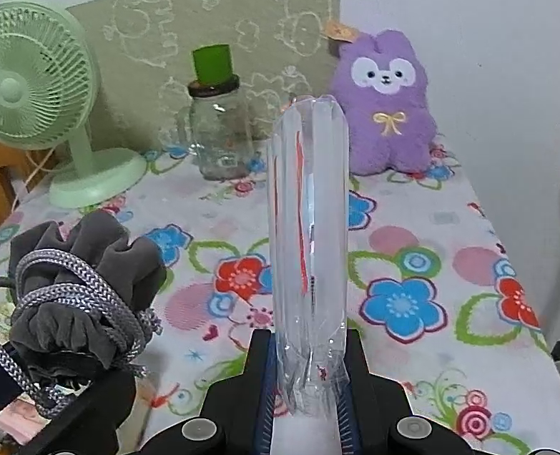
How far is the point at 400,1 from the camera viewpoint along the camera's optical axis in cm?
59.8

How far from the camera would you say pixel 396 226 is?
49.6cm

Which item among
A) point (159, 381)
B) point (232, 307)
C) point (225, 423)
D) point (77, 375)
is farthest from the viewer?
point (232, 307)

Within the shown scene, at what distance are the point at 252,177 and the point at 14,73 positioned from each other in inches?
14.34

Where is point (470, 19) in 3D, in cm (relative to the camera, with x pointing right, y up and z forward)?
(30.0, 33.3, 59.9)

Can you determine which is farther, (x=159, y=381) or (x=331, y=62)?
(x=331, y=62)

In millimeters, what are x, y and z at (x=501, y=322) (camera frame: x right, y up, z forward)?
(201, -86, 358)

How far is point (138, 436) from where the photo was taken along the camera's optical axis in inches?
11.82

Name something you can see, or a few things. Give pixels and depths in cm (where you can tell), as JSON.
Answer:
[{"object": "clear plastic zip bag", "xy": [310, 237]}, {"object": "purple plush rabbit", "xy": [385, 115], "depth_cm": 57.2}]

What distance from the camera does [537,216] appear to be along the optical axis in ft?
2.589

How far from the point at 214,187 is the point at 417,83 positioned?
1.064 feet

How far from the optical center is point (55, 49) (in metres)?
0.462

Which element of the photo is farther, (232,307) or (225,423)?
(232,307)

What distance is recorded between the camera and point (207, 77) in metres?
0.563

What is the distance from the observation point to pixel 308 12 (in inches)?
24.55

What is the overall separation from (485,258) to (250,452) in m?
0.423

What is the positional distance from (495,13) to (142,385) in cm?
70.2

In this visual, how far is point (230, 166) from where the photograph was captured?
0.624 m
